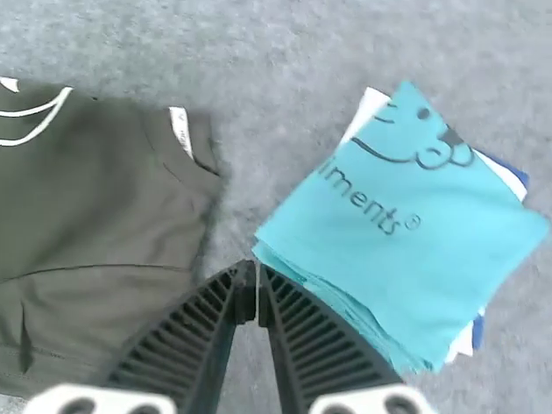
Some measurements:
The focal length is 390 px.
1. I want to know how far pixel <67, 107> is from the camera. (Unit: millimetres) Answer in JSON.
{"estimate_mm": 287}
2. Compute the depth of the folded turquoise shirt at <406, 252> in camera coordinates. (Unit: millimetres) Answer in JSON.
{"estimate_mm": 270}
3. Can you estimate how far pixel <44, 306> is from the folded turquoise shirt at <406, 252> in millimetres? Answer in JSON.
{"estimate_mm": 249}
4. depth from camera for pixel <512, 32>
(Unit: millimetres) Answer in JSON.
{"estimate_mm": 372}
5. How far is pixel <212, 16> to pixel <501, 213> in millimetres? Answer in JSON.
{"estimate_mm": 265}
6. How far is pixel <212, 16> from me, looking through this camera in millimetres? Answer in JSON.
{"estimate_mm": 317}
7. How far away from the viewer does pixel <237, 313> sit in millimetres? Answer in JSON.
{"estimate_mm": 123}
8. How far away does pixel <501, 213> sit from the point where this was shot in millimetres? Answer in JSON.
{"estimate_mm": 278}
